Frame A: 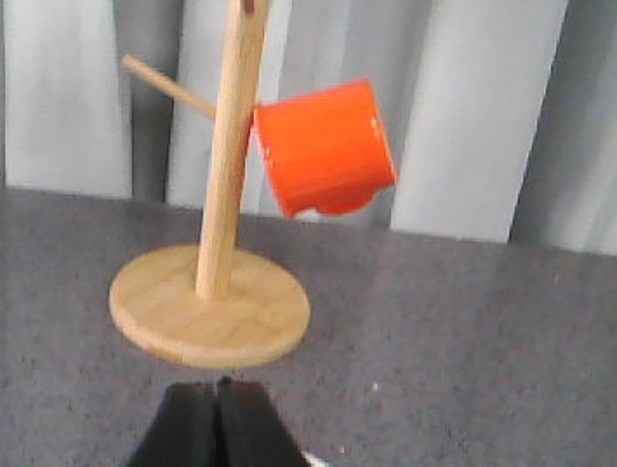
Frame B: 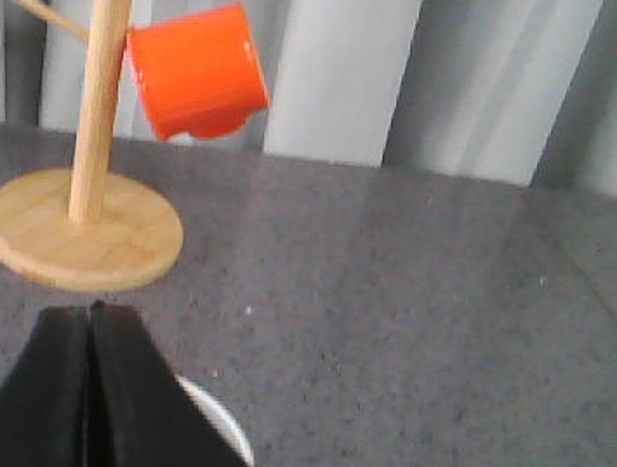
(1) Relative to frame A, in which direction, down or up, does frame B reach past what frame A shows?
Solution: down
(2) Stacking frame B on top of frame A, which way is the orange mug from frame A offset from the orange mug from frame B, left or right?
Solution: right
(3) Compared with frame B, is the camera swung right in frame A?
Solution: no
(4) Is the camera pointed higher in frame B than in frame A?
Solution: no
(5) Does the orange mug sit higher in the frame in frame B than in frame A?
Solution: yes
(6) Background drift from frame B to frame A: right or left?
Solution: right
